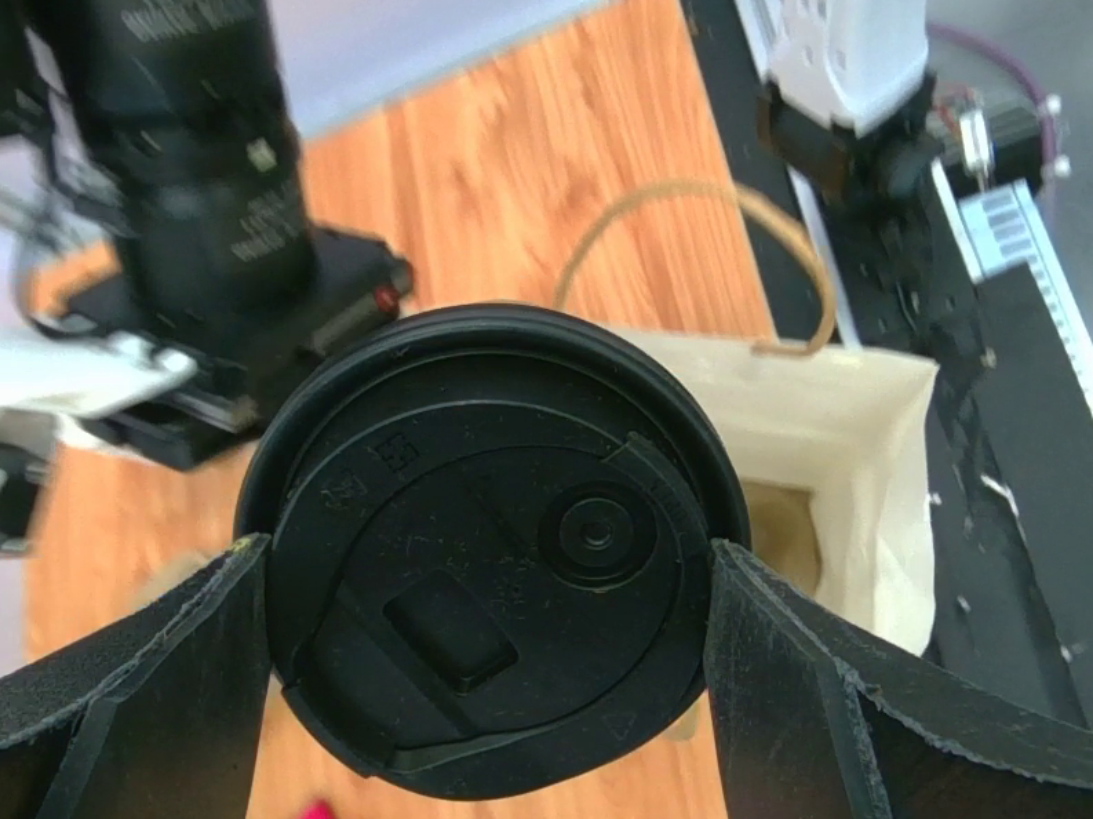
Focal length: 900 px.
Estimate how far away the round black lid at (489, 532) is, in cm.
14.6
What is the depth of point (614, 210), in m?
0.67
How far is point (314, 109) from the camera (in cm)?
83.0
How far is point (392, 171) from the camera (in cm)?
76.5
